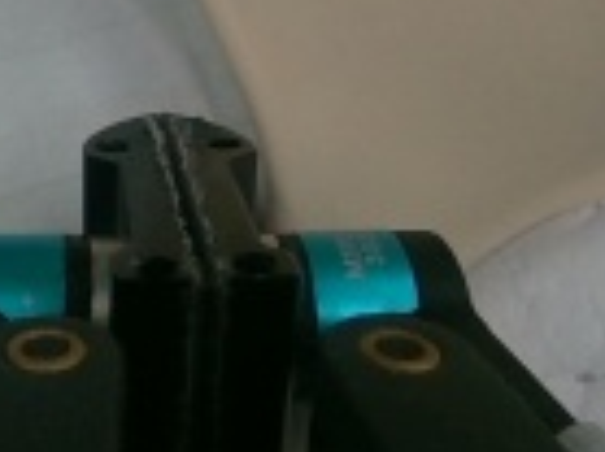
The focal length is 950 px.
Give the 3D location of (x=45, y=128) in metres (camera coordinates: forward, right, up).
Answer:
(0.114, -0.032, 0.012)

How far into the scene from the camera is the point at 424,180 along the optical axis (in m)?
0.095

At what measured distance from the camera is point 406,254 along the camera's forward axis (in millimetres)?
79

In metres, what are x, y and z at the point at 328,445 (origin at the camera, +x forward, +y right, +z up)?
(0.069, 0.001, -0.015)

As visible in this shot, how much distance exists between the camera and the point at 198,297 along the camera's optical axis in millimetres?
73

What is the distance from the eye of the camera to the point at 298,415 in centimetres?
7.7

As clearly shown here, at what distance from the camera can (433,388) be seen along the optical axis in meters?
0.066

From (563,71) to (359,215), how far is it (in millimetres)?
22

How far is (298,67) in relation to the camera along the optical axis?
94 millimetres

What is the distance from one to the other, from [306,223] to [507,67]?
0.023 metres

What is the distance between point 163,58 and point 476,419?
0.070 m

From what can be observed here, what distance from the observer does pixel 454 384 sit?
0.067 meters

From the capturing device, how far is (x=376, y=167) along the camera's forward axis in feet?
0.310

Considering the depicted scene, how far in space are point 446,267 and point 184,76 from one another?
52 millimetres

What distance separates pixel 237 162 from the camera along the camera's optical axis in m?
0.087

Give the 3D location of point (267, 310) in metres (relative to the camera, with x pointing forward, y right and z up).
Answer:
(0.073, -0.003, -0.006)
